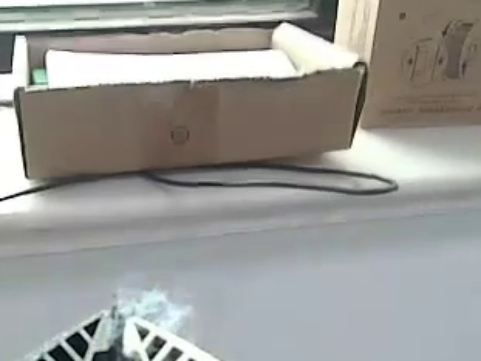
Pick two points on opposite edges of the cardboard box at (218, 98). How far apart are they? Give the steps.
Actual size ≈ 18.4 cm
Edge pixels: (16, 108), (360, 92)
Size in the image = √((360 − 16)² + (108 − 92)²) = 344 px
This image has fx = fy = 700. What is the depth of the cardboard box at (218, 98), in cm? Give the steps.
Depth = focal length × actual size / size in the image = 700 × 18.4 / 344 = 37.4 cm
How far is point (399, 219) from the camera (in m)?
0.435
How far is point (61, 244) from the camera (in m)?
0.368
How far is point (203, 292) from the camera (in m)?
0.426
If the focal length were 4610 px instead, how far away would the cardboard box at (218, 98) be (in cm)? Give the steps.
Depth = focal length × actual size / size in the image = 4610 × 18.4 / 344 = 246.6 cm
